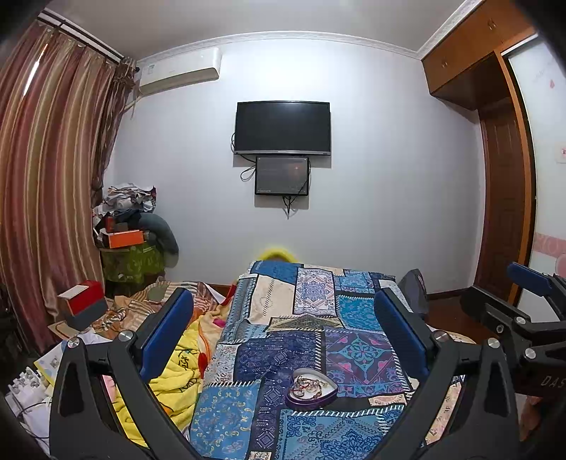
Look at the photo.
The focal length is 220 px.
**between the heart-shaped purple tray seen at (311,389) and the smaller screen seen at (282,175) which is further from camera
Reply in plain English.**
The farther one is the smaller screen.

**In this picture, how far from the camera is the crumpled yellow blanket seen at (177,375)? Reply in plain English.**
The depth is 41.5 cm.

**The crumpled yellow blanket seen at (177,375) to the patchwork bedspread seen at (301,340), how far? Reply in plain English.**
Approximately 34.3 cm.

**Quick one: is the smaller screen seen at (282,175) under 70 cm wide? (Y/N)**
Y.

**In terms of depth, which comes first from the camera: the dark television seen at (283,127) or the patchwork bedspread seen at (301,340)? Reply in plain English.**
The patchwork bedspread is in front.

